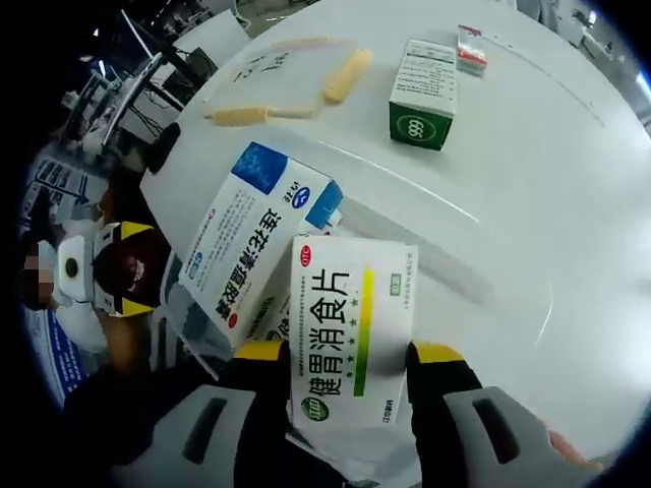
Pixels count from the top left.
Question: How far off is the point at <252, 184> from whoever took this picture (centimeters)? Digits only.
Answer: 13

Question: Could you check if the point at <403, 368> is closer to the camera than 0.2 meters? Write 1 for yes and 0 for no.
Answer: 1

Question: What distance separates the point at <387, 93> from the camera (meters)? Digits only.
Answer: 0.19

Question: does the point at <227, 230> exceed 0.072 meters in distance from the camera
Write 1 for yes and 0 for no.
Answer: 1

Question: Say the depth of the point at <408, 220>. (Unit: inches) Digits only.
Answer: 7

